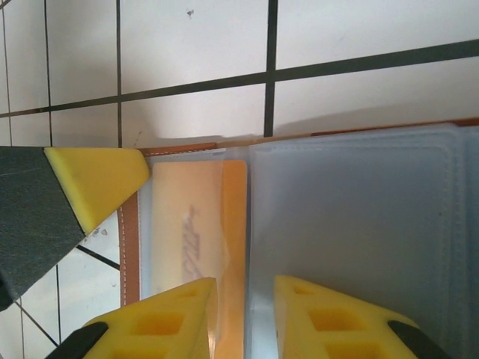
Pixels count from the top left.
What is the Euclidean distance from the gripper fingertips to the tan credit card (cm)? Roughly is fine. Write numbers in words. Four centimetres.
